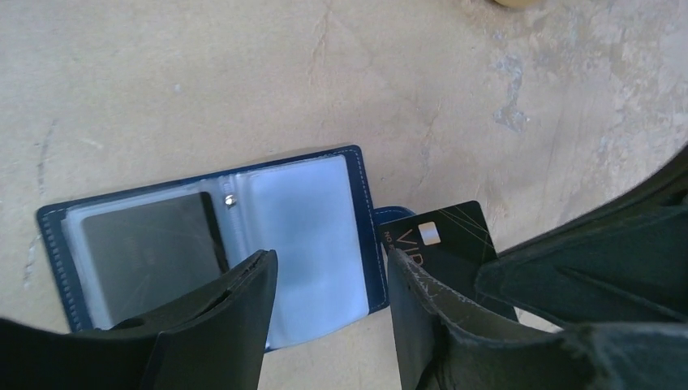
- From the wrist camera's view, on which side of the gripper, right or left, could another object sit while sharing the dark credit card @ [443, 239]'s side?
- right
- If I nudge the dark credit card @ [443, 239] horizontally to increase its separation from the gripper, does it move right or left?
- right
